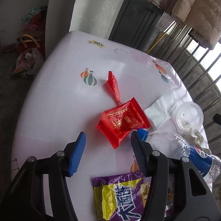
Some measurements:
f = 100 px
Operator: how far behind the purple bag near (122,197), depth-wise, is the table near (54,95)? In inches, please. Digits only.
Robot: 1.8
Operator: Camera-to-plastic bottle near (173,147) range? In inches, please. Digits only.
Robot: 5.3
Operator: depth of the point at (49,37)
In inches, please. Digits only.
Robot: 20.4
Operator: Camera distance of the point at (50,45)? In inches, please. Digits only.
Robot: 23.0
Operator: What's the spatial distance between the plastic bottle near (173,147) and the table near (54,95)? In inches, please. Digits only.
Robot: 8.5
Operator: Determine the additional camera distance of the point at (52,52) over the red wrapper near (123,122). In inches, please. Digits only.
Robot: 1.8
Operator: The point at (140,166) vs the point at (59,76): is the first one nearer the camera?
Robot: yep
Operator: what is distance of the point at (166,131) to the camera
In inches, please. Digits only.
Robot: 8.4
